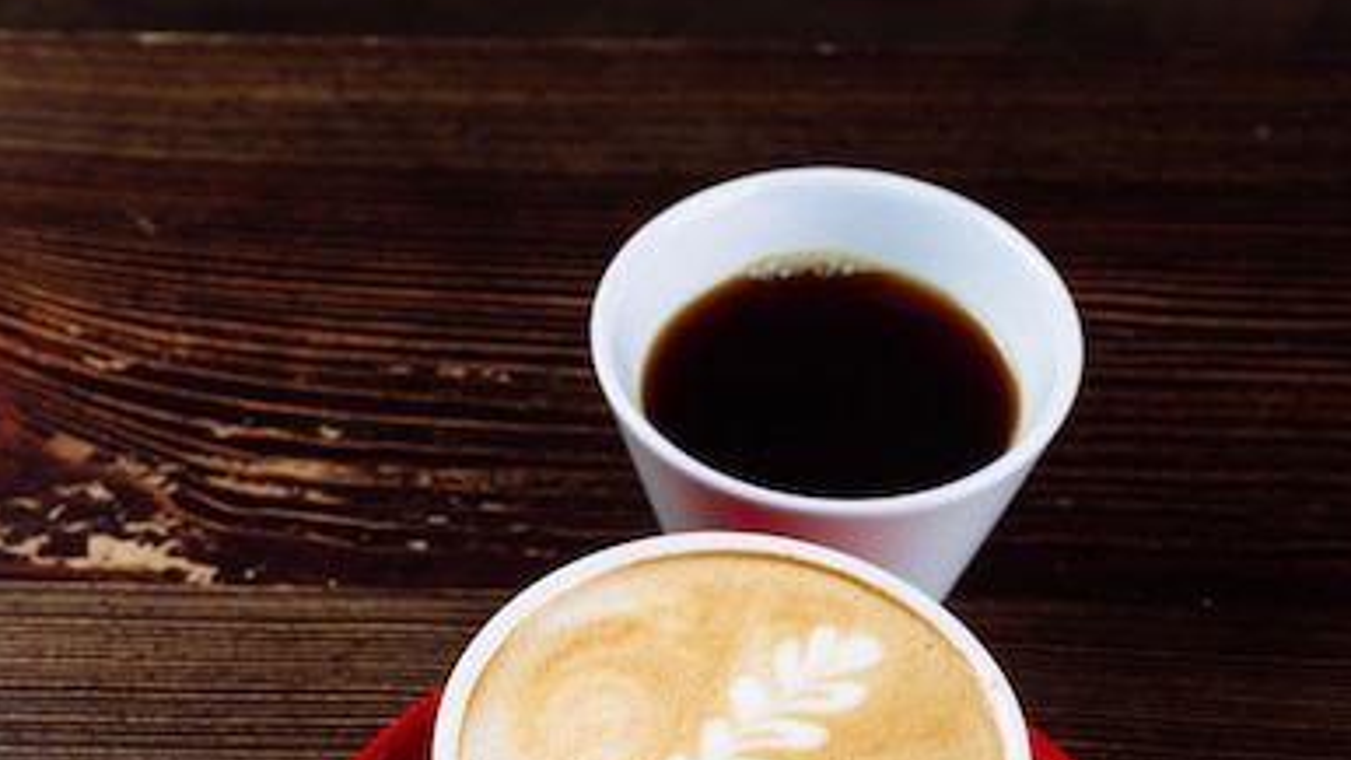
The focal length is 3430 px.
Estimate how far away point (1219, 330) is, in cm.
68.6
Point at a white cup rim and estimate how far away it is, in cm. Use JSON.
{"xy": [761, 548], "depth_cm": 56.6}
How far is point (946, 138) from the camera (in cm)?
72.3
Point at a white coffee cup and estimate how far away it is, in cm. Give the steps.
Position in the image: (876, 239)
Endpoints: (596, 295), (1072, 401)
Size in pixels = √((1072 - 596)² + (401 - 295)²) = 488 px
Actual size ≈ 8.8 cm
Depth = focal length × actual size / size in pixels = 3430 × 8.8 / 488 = 61.9 cm
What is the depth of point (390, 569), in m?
0.652
